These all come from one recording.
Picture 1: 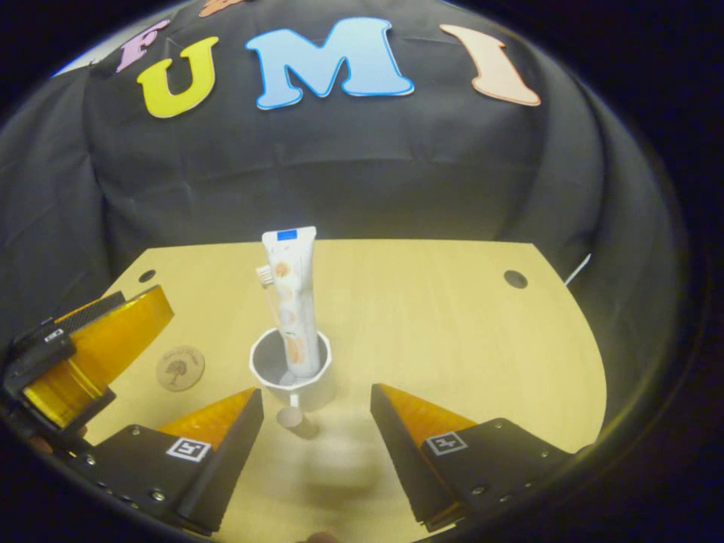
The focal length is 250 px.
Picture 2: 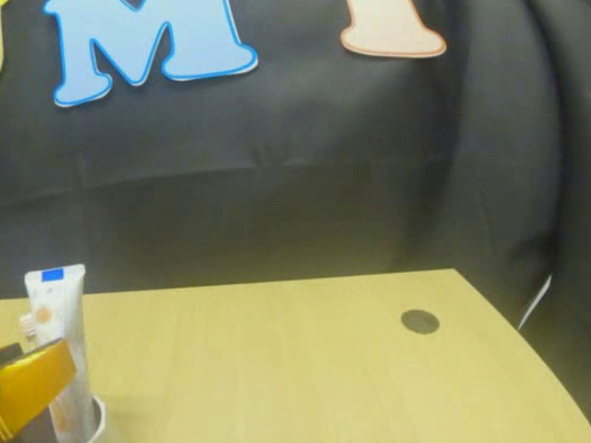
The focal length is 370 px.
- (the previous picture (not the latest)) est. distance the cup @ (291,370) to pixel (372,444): 137 millimetres
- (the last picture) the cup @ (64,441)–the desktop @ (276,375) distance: 234 millimetres
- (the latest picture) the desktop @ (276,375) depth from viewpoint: 355 millimetres
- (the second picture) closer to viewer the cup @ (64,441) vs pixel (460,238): The cup @ (64,441)
